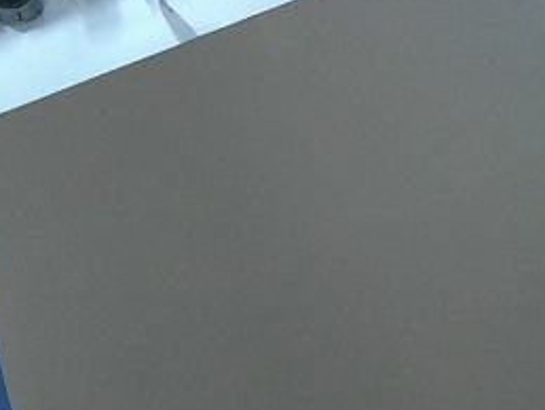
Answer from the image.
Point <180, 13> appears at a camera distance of 75.2 centimeters.
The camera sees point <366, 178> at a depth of 56.6 centimeters.
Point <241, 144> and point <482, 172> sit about 14.3 centimeters from each other.
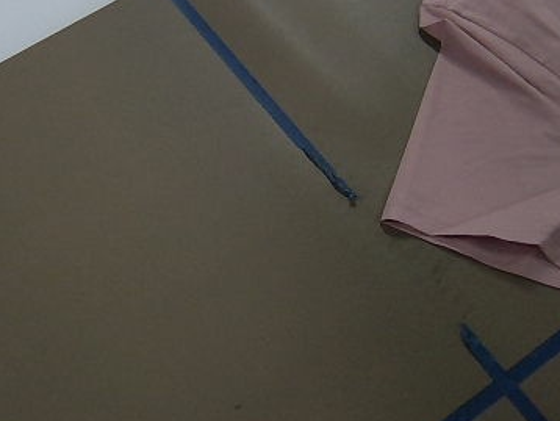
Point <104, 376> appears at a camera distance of 46.2 centimeters.
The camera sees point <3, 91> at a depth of 54.2 centimeters.
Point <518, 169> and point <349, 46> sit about 15.4 centimeters from each other.
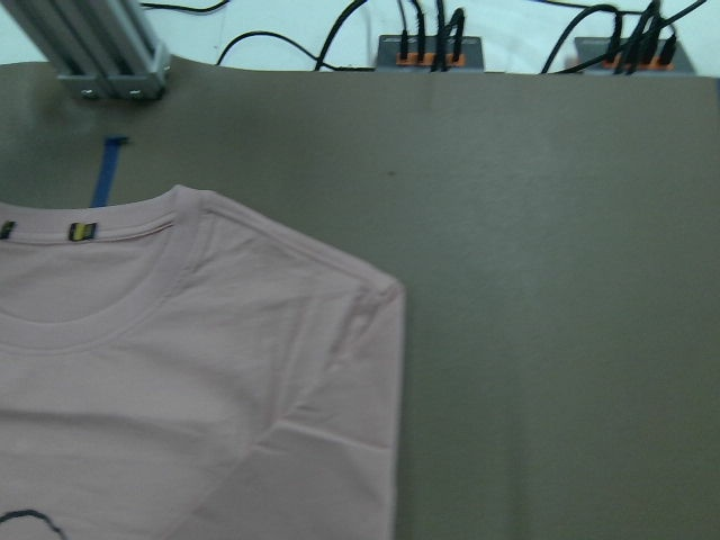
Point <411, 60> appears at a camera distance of 44.8 centimeters.
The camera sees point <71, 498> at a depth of 27.5 centimeters.
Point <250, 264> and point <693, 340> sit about 25.9 centimeters from each other.
